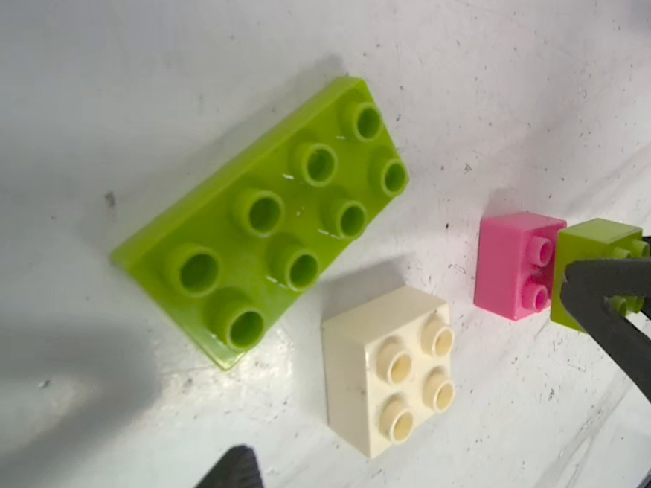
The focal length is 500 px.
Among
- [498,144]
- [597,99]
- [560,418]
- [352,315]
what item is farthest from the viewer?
[560,418]

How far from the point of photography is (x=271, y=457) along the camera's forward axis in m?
0.145

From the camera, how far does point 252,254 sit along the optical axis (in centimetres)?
11.6

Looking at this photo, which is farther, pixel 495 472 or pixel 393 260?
pixel 495 472

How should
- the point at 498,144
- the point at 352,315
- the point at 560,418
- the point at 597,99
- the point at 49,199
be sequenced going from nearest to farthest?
the point at 49,199, the point at 352,315, the point at 498,144, the point at 597,99, the point at 560,418

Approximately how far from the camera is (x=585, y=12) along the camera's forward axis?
19.0 cm

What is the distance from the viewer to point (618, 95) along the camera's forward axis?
0.225 meters

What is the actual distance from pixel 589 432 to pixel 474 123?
21.3 cm

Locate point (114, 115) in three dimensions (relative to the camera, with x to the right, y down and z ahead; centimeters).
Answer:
(-3.7, -2.3, 10.5)

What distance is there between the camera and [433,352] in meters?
0.140

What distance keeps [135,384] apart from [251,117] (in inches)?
2.25

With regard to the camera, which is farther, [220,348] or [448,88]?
[448,88]

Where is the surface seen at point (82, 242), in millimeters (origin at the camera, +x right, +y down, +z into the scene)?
(-42, -1, 108)

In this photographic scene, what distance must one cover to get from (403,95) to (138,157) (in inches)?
2.78

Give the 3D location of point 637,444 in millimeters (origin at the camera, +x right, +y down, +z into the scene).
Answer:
(234, 144, 348)

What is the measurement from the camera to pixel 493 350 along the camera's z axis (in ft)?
0.654

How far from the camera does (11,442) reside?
110mm

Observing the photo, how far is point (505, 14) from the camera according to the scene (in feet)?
0.527

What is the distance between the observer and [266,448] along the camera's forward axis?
0.472ft

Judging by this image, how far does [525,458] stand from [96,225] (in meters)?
0.212

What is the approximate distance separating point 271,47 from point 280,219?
3.7 centimetres

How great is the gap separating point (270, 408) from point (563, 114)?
0.156 metres

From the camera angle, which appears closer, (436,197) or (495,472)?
(436,197)
